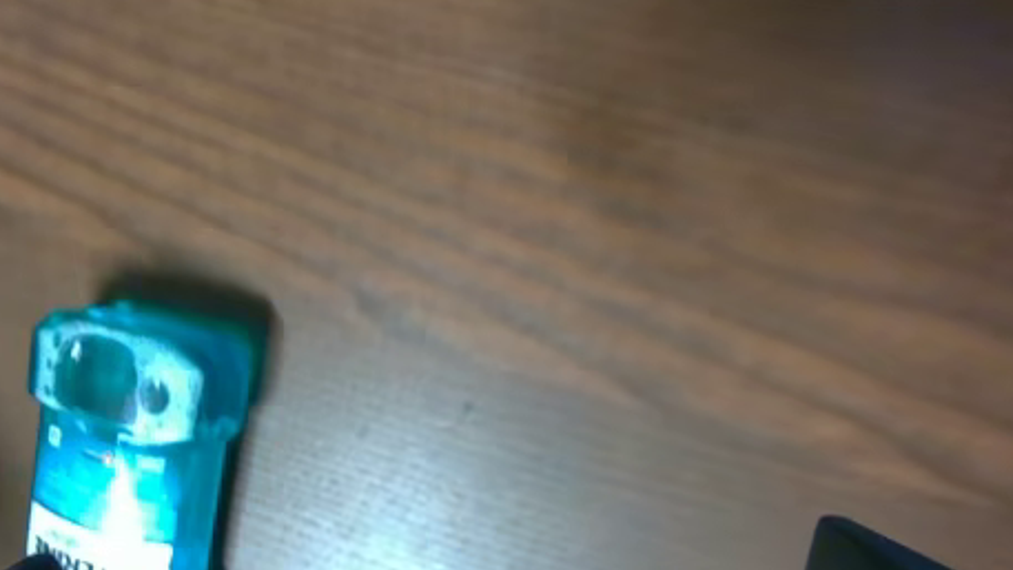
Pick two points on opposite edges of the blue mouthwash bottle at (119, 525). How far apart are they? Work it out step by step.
True span ≈ 6.5 cm
Edge pixels: (31, 509), (212, 543)
Span in pixels = √((212 − 31)² + (543 − 509)²) = 184 px
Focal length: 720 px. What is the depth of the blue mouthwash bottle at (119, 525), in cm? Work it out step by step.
Depth = focal length × true span / span in pixels = 720 × 6.5 / 184 = 25.4 cm
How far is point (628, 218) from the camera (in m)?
0.230
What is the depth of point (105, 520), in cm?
24.2
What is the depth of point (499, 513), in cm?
25.0
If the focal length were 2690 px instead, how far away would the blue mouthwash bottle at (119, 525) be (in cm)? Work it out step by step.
Depth = focal length × true span / span in pixels = 2690 × 6.5 / 184 = 95.0 cm
